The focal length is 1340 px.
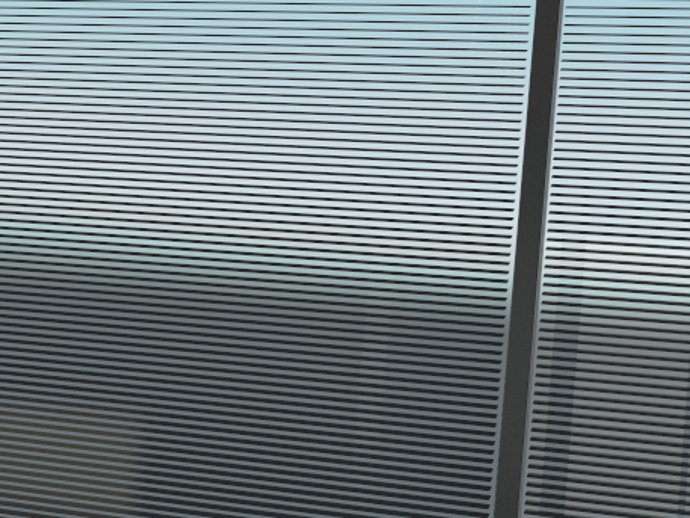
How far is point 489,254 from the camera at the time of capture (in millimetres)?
2754

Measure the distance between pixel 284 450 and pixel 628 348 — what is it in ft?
2.54

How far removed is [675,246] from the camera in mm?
2647

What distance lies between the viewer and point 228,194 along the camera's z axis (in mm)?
2949

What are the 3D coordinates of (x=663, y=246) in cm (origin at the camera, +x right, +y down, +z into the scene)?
(63, -2, 265)

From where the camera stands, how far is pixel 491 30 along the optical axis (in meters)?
2.82

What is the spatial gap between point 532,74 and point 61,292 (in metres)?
1.18

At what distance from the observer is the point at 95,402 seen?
3.05m

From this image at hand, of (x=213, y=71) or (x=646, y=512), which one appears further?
(x=213, y=71)

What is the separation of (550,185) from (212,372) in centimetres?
85

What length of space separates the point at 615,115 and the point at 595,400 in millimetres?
577

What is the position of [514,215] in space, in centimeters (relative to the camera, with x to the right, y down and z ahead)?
(35, -9, 278)

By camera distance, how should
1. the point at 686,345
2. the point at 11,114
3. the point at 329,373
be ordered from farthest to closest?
the point at 11,114 → the point at 329,373 → the point at 686,345

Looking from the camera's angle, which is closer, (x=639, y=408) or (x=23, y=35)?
(x=639, y=408)

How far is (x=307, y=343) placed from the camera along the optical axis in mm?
2872

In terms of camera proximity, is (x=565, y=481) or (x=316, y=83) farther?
(x=316, y=83)

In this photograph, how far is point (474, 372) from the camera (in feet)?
9.12

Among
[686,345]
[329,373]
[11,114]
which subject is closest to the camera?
[686,345]

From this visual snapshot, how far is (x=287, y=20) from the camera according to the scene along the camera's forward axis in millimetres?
2935

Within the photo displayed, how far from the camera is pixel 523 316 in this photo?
8.95ft

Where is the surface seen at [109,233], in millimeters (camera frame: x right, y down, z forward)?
(-537, -58, 3068)

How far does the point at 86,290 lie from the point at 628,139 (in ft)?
4.10

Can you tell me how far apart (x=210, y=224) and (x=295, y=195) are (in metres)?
0.20
